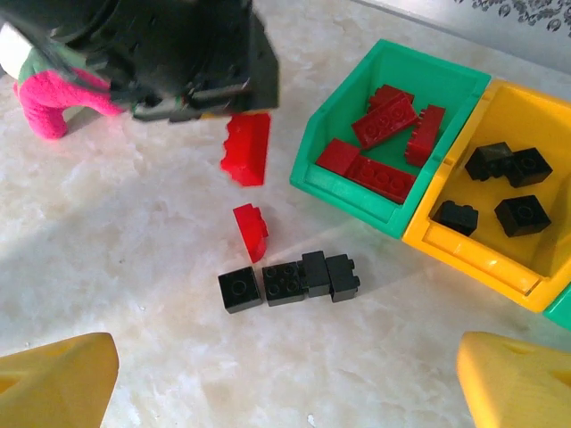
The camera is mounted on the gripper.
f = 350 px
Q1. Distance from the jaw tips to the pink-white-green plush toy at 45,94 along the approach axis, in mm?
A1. approx. 348 mm

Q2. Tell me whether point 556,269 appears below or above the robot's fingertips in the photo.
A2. above

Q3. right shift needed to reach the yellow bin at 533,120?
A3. yes

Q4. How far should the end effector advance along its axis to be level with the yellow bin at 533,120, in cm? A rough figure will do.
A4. approx. 27 cm

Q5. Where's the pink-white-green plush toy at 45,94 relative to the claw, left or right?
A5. left

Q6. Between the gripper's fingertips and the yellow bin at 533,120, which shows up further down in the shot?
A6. the gripper's fingertips

